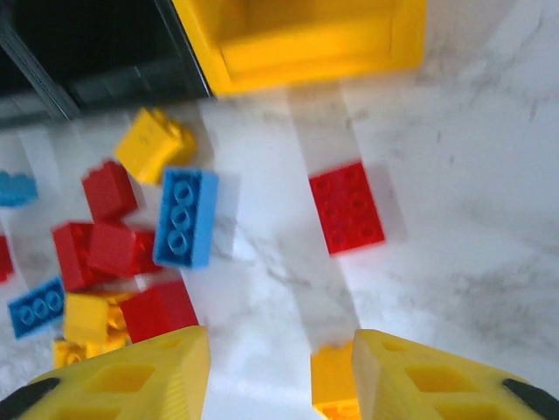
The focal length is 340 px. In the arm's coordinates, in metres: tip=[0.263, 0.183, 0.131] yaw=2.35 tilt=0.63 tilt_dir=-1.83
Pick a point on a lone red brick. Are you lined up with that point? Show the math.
Lone red brick: pixel (346, 207)
Where the gripper would land if it went straight down: (352, 292)
Error right in the image ≈ 0.001 m
Error up in the image ≈ 0.048 m
Image right, in the arm's axes = (cos(yaw), sin(yaw)) = (cos(2.35), sin(2.35)) = (-0.703, 0.711)
Image up, in the arm's axes = (-sin(yaw), cos(yaw)) = (-0.711, -0.703)
Move = error right * image right + error up * image up = 0.001 * (-0.703, 0.711) + 0.048 * (-0.711, -0.703) = (-0.035, -0.033) m
Goal = tip + move = (0.263, 0.183) + (-0.035, -0.033) = (0.228, 0.150) m
Length of the move = sqrt((-0.035)^2 + (-0.033)^2) = 0.048 m
Lined up (within 0.02 m)? 0.048 >= 0.02, so no
